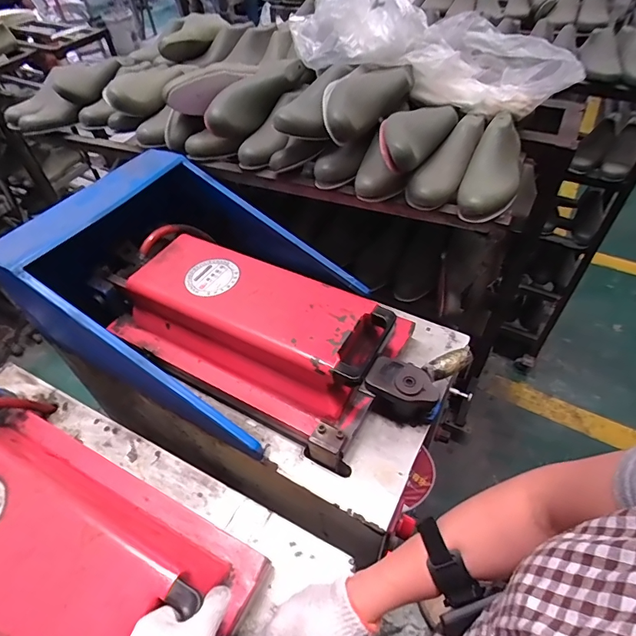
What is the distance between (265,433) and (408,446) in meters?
0.23

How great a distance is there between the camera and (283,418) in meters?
0.67

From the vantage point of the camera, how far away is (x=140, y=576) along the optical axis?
0.46 m

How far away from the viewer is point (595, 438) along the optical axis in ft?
5.07

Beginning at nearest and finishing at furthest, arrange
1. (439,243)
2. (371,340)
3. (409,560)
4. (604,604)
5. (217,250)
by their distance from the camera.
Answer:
(604,604)
(409,560)
(371,340)
(217,250)
(439,243)

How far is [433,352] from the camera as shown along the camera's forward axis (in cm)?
78.9

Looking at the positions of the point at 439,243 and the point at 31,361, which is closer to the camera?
the point at 439,243

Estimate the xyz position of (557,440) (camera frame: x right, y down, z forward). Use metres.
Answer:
(0.879, 0.450, 1.568)

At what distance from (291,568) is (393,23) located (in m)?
0.91

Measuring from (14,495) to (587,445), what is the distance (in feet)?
5.58

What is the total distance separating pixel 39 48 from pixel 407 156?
169.1 cm

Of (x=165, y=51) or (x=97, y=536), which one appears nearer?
(x=97, y=536)

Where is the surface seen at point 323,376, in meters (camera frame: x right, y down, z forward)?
(0.008, 0.085, 0.620)

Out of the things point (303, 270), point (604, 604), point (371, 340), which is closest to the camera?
point (604, 604)

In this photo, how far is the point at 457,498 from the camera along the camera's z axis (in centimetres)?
148.8

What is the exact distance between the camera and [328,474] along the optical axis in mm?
648

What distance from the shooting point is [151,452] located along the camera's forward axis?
68.0 centimetres

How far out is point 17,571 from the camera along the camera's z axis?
17.94 inches

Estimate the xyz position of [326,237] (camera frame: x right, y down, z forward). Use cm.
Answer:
(2.3, -21.1, 112.1)

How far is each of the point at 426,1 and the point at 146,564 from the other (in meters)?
1.88

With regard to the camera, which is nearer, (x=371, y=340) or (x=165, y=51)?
(x=371, y=340)

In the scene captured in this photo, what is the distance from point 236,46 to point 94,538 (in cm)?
119.5

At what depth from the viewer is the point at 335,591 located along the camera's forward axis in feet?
1.48
